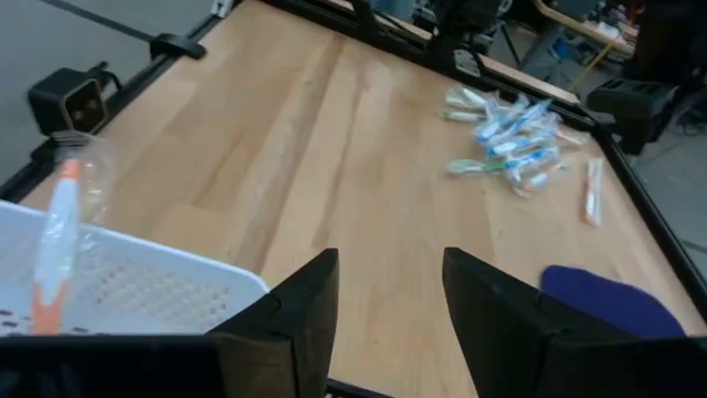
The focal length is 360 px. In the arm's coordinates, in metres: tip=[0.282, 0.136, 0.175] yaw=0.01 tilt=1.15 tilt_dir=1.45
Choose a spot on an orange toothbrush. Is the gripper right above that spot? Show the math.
Orange toothbrush: pixel (54, 260)
Going straight down, the gripper lands: below the picture
Gap right in the picture ≈ -0.134 m
Gap up in the picture ≈ 0.033 m
Picture right, in the arm's axes = (cos(yaw), sin(yaw)) = (cos(0.01), sin(0.01)) = (1.000, 0.010)
Picture up, in the arm's axes = (-sin(yaw), cos(yaw)) = (-0.010, 1.000)
Move = gap right × picture right + gap up × picture up = -0.134 × (1.000, 0.010) + 0.033 × (-0.010, 1.000) = (-0.134, 0.032) m
New position = tip + move = (0.282, 0.136) + (-0.134, 0.032) = (0.148, 0.168) m
Distance to move = √((-0.134)² + 0.032²) = 0.138 m
Lined up (within 0.02 m)? 0.138 ≥ 0.02, so no
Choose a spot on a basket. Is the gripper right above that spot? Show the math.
Basket: pixel (166, 290)
Going straight down, the gripper lands: below the picture
Gap right in the picture ≈ -0.091 m
Gap up in the picture ≈ 0.045 m
Picture right, in the arm's axes = (cos(yaw), sin(yaw)) = (cos(0.01), sin(0.01)) = (1.000, 0.010)
Picture up, in the arm's axes = (-sin(yaw), cos(yaw)) = (-0.010, 1.000)
Move = gap right × picture right + gap up × picture up = -0.091 × (1.000, 0.010) + 0.045 × (-0.010, 1.000) = (-0.091, 0.044) m
New position = tip + move = (0.282, 0.136) + (-0.091, 0.044) = (0.191, 0.180) m
Distance to move = √((-0.091)² + 0.044²) = 0.101 m
Lined up (within 0.02 m)? 0.101 ≥ 0.02, so no
